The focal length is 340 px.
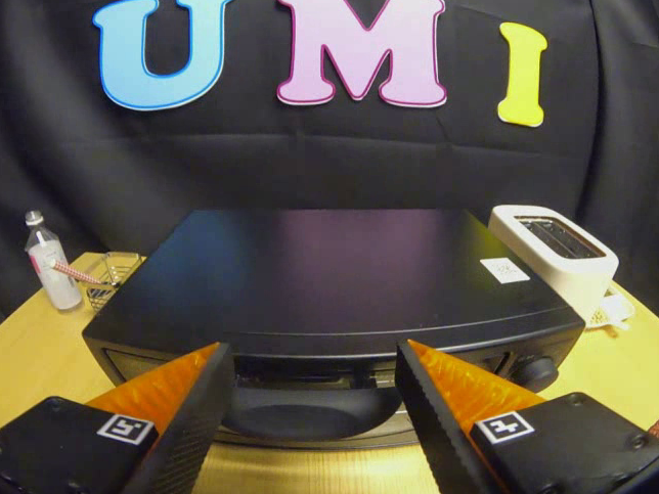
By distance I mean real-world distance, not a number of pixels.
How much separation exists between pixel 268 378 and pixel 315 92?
58.0 cm

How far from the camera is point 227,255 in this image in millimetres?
254

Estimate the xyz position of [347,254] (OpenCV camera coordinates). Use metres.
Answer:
(0.014, 0.007, 0.260)

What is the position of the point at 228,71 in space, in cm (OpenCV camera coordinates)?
(-18.9, -37.6, 52.7)

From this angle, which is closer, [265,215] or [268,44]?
[265,215]

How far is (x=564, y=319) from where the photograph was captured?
7.06 inches

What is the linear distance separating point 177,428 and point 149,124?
0.653 m

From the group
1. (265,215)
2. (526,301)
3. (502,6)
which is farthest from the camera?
(502,6)

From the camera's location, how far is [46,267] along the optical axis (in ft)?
1.179

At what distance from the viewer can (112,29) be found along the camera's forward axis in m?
0.425

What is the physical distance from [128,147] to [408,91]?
584 millimetres

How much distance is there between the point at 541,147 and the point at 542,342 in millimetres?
749

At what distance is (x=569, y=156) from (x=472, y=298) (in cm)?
83.1

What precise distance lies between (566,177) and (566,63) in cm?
36.8

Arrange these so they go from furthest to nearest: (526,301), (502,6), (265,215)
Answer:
(502,6) → (265,215) → (526,301)

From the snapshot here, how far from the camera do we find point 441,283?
0.224m

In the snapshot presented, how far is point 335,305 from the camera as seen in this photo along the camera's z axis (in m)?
0.205

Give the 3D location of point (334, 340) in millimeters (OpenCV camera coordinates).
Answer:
(3, 59, 177)

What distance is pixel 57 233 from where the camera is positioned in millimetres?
573

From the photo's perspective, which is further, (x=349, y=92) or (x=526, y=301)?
(x=349, y=92)

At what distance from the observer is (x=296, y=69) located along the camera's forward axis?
0.545 meters

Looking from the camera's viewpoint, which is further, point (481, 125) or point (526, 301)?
point (481, 125)

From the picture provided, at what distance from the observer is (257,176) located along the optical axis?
0.635 m
